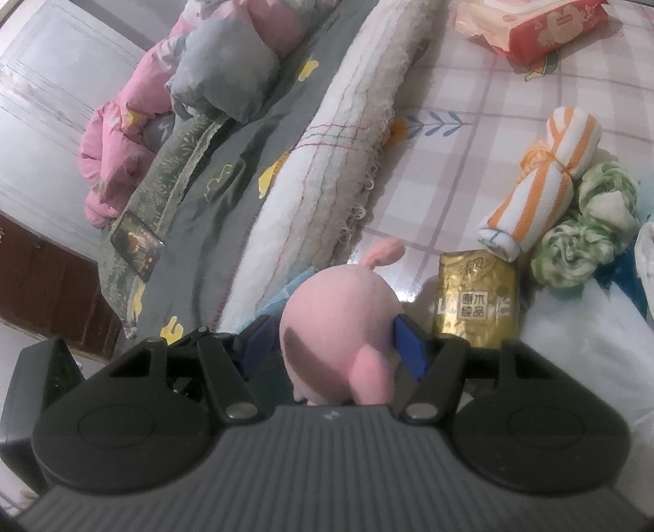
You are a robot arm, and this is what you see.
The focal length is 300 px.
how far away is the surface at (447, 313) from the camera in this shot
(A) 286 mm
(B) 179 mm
(B)

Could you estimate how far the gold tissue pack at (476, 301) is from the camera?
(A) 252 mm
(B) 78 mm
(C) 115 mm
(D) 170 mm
(D)

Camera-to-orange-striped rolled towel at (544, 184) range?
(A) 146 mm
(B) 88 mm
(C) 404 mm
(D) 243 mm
(A)

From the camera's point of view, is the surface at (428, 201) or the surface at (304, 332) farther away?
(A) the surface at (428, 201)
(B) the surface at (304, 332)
(A)

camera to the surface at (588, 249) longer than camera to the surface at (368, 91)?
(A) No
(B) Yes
(A)

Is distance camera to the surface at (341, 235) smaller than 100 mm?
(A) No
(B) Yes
(A)

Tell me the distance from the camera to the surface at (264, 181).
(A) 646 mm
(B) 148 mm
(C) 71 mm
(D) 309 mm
(D)

